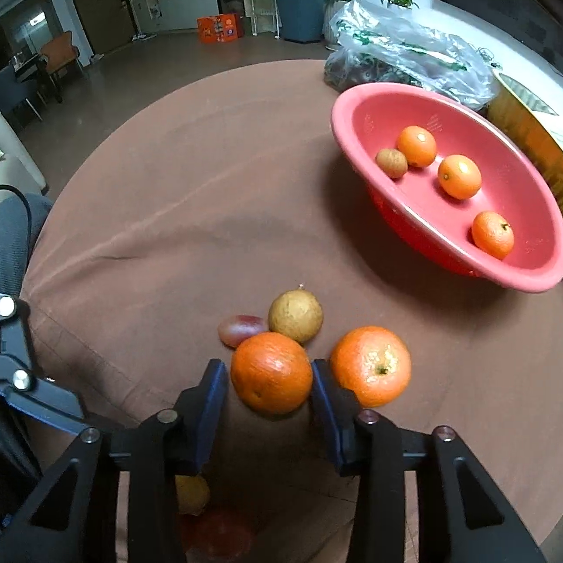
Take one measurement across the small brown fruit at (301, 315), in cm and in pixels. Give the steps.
Actual span: about 2.6 cm
Endpoints: (272, 302), (321, 324)
Apparent span = sqrt((321 - 272)^2 + (324 - 302)^2) = 54 px
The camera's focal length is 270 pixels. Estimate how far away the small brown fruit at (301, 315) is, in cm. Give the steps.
Depth = focal length * actual span / apparent span = 270 * 2.6 / 54 = 13.0 cm
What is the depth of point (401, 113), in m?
0.168
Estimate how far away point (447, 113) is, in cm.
15.7
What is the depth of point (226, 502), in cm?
11.1
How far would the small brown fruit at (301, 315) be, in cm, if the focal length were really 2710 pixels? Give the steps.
Depth = focal length * actual span / apparent span = 2710 * 2.6 / 54 = 130.5 cm
